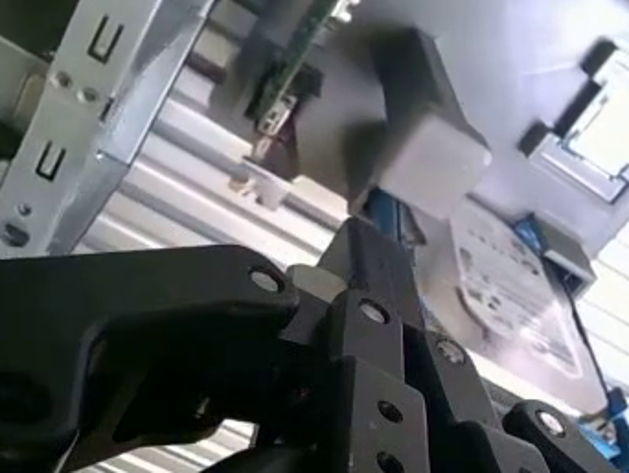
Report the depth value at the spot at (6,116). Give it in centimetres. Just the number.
20.9
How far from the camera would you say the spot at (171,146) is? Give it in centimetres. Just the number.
37.8
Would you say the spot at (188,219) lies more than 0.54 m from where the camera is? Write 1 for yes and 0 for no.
0
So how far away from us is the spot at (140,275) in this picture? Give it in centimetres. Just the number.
9.7
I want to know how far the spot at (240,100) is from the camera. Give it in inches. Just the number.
14.3
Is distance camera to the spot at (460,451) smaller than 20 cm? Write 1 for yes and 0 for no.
1
